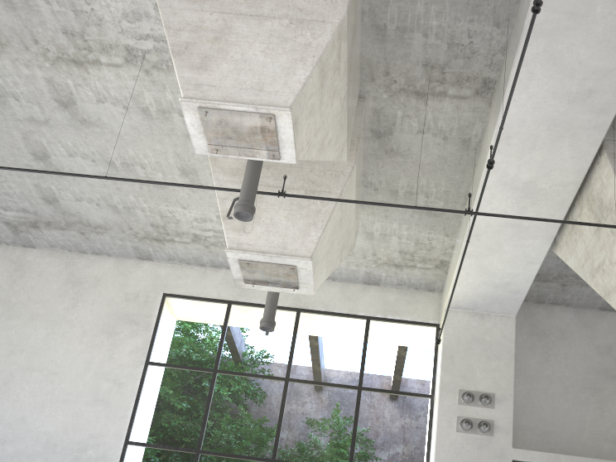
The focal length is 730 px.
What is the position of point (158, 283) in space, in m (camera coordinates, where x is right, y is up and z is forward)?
(-3.23, -1.15, 15.88)

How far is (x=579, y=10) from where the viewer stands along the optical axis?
7948mm

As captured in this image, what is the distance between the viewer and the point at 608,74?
8.62m

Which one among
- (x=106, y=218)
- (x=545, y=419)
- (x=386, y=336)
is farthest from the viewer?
(x=386, y=336)

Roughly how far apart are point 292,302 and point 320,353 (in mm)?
17321

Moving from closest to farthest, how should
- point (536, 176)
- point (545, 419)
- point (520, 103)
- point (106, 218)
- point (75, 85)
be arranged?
point (520, 103) → point (536, 176) → point (75, 85) → point (545, 419) → point (106, 218)

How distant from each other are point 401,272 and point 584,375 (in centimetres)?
425

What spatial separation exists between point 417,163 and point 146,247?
6.65 m

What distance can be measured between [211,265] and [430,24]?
8.17m

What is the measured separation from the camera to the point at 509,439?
42.4ft

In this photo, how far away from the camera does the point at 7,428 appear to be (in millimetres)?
14315

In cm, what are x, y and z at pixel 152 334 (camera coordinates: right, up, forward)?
(-325, -218, 1522)

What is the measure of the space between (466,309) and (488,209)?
3.55m

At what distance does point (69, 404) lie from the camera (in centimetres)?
1452

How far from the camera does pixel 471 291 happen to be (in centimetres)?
1360

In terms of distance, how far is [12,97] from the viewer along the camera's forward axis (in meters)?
12.0

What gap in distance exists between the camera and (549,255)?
44.4 ft

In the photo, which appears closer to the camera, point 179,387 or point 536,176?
point 536,176

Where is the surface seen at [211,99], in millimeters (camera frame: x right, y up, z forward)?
(-889, 1203, 6962)

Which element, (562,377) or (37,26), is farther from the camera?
(562,377)

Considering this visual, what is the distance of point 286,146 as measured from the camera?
7.28 m

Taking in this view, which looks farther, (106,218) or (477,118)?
(106,218)

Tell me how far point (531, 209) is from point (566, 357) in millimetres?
4845
